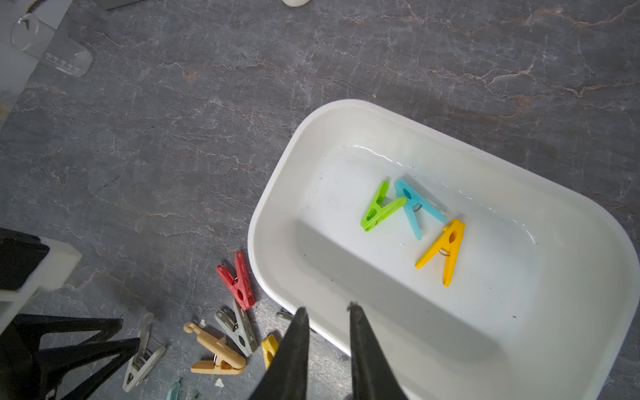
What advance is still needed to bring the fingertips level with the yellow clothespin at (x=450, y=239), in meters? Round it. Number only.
0.11
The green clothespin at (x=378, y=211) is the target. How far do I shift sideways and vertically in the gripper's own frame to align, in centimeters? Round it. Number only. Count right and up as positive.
[5, -2]
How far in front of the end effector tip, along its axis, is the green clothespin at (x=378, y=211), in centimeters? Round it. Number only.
12
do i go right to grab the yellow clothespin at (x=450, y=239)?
yes
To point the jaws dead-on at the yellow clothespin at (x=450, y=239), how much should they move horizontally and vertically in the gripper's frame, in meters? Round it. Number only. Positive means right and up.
[0.11, -0.04]
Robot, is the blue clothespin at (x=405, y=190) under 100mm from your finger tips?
no
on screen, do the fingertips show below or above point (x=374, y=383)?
above
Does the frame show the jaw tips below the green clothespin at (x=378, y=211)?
yes
